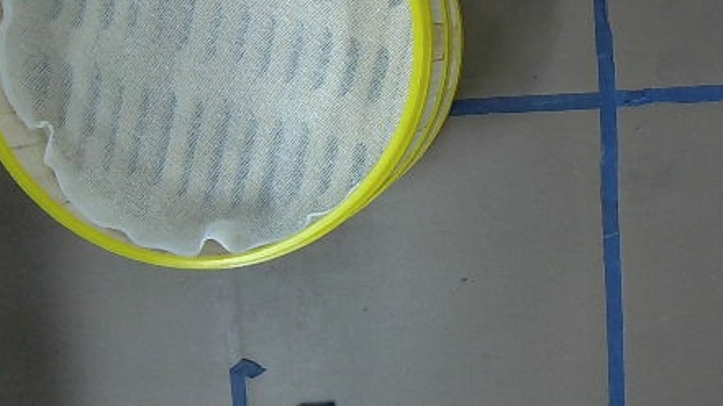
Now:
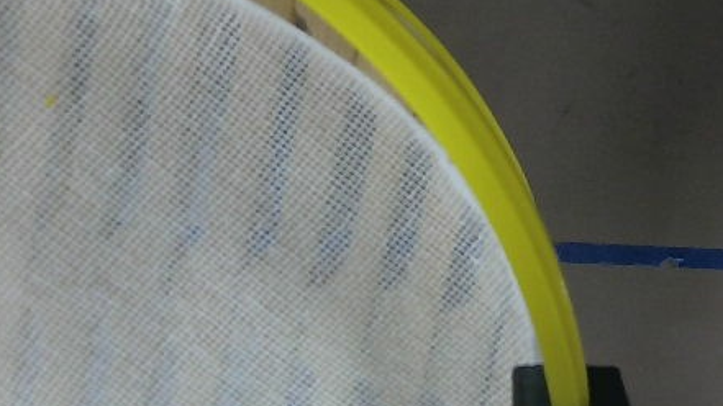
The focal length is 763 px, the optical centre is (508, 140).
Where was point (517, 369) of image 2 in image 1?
moved
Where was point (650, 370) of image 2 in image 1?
out of view
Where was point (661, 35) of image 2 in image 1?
out of view
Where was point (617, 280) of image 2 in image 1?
out of view
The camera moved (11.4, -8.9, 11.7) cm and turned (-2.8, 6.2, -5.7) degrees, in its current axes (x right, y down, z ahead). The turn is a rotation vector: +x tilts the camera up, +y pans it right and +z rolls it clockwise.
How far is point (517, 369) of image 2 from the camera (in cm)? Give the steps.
Match in image 1: it moved, so can't triangulate
Depth by eye ≈ 15.7 cm
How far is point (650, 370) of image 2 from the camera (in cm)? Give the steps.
Match in image 1: out of view, so can't triangulate
Depth by eye ≈ 36.2 cm
